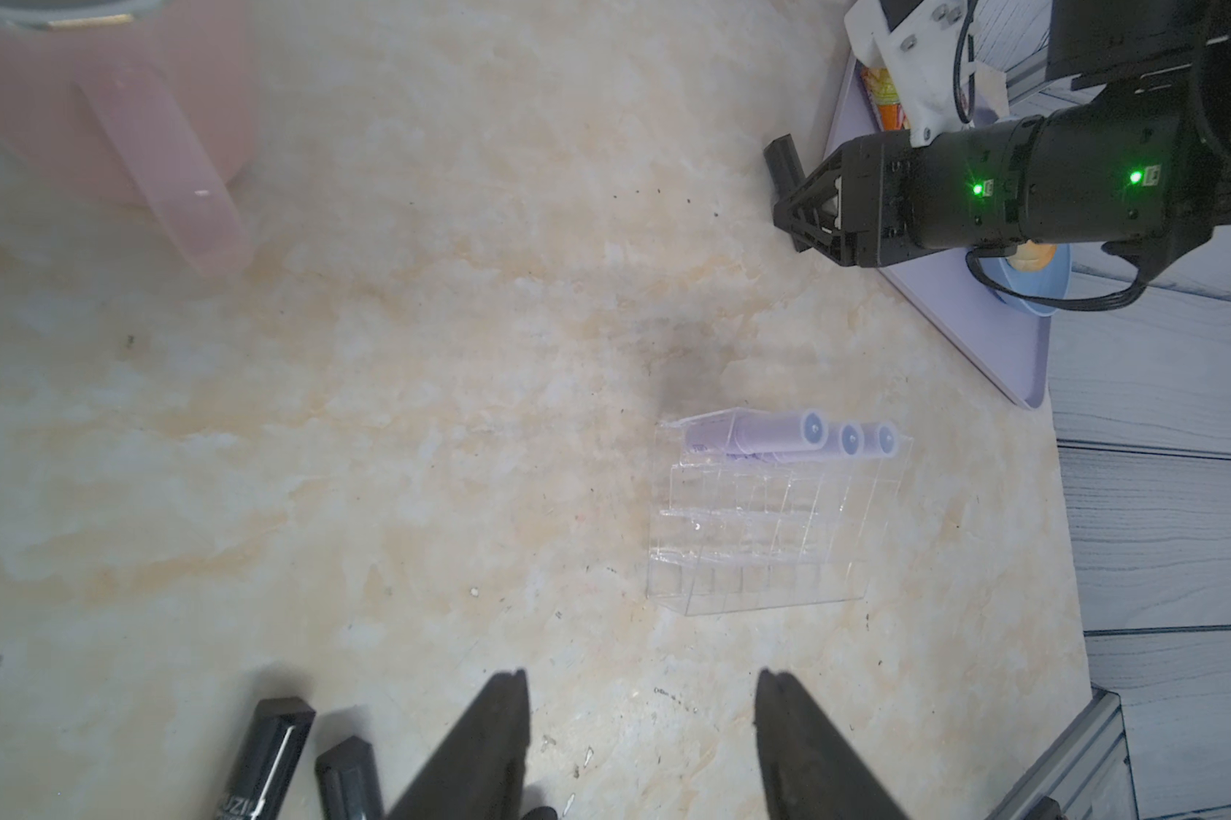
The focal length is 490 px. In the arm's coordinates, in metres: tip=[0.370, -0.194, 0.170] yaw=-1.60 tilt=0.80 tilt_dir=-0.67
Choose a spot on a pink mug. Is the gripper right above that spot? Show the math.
Pink mug: at (100, 96)
Where the gripper would land: (452, 570)
Error right in the picture ≈ -0.098 m
Error up in the picture ≈ 0.111 m
Picture right, in the arm's axes = (cos(yaw), sin(yaw)) = (cos(-1.60), sin(-1.60)) = (-0.029, -1.000)
Picture up, in the arm's axes = (-sin(yaw), cos(yaw)) = (1.000, -0.029)
Move = error right × picture right + error up × picture up = -0.098 × (-0.029, -1.000) + 0.111 × (1.000, -0.029) = (0.114, 0.095) m
Target = tip + move = (0.370, -0.194) + (0.114, 0.095) = (0.484, -0.099) m
Distance to move = √(0.114² + 0.095²) = 0.148 m
Lined up (within 0.02 m)? 0.148 ≥ 0.02, so no
